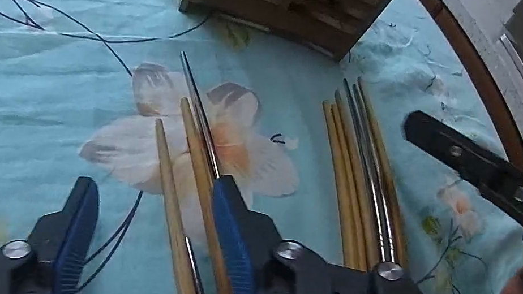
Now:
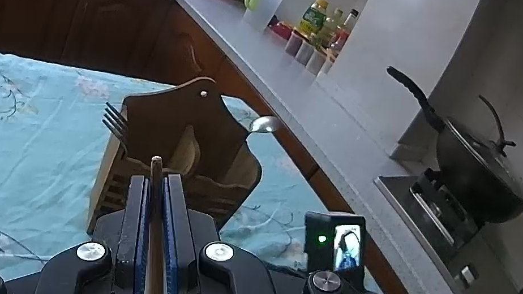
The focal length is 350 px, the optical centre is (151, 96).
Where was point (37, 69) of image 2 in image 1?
out of view
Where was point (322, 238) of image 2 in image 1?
moved
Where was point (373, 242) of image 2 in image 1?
[507, 107]
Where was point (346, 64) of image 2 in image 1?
out of view
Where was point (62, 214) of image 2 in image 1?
out of view
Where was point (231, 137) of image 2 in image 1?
out of view
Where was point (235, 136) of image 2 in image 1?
out of view
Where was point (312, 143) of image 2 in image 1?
out of view
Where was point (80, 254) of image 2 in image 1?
on the gripper
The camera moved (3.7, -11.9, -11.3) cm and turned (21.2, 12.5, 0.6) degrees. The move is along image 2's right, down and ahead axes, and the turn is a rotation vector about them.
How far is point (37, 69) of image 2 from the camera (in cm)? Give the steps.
Match in image 1: out of view, so can't triangulate
Estimated depth ≈ 57.6 cm
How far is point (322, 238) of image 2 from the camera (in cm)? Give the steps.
Match in image 1: it moved, so can't triangulate
Estimated depth ≈ 26.5 cm
